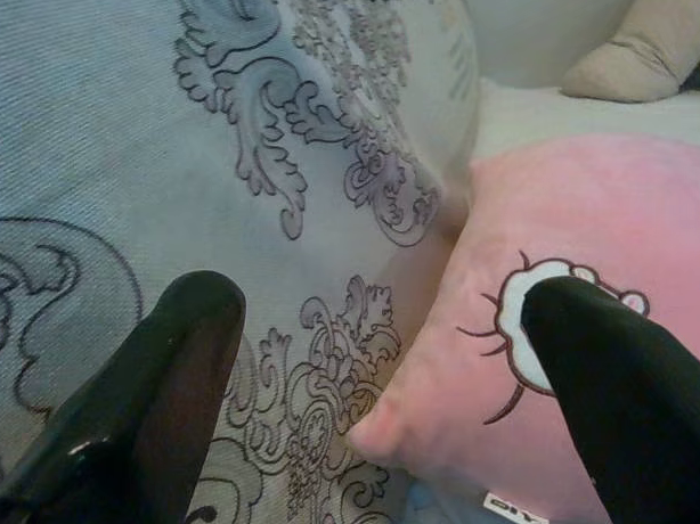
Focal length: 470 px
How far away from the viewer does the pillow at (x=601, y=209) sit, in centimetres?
30.4
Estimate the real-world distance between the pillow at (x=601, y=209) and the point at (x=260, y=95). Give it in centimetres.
22.9
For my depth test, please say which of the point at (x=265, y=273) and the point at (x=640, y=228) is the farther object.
point at (x=640, y=228)
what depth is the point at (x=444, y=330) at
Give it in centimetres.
26.2
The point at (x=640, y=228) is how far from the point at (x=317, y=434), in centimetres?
22.9
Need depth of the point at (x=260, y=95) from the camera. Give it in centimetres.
21.8
